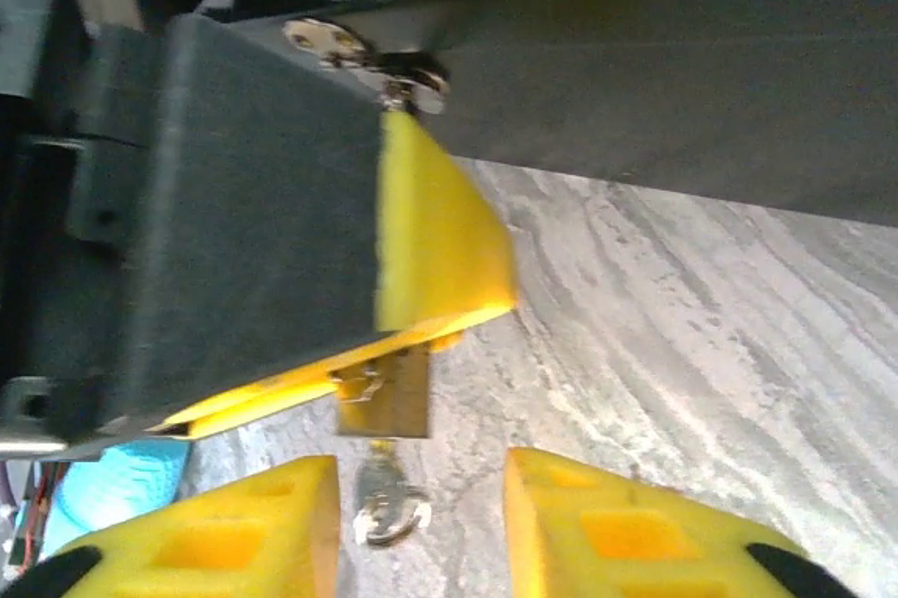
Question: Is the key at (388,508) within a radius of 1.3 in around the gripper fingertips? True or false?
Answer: true

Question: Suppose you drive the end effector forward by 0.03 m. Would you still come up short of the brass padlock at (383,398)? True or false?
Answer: false

